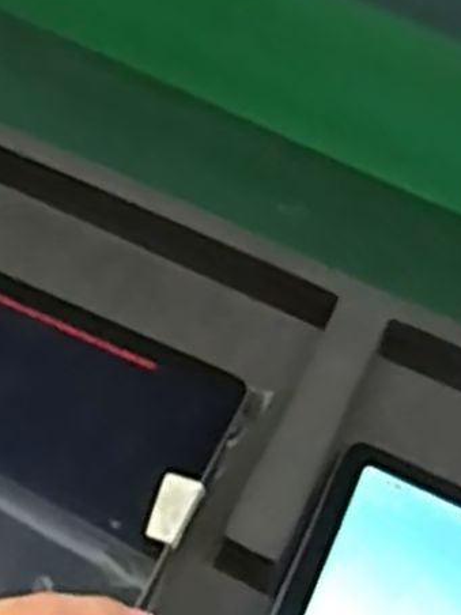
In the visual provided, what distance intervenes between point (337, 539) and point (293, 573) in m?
0.02

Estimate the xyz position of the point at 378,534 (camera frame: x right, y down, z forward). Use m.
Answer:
(0.050, 0.076, 0.359)

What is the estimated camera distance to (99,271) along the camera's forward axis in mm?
421

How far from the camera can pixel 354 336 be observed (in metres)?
0.39

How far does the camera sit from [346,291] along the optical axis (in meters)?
0.40

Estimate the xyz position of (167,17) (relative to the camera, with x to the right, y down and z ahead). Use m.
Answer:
(-0.038, -0.175, 0.597)

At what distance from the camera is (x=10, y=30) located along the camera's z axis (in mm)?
497

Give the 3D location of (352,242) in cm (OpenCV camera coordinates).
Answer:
(5.5, -2.9, 45.6)

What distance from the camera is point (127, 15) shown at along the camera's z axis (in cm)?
59.3

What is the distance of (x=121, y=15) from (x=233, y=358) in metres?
0.28

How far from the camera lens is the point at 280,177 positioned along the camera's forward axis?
476mm

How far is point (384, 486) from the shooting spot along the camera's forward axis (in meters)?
0.37

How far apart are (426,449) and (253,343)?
7.7cm

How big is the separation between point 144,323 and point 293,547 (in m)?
0.11

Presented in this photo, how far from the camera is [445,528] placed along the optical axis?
0.36 meters

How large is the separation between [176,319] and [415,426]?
0.335 feet

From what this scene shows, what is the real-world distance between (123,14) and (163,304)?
0.25 meters

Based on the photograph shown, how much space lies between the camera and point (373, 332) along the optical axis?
15.36 inches
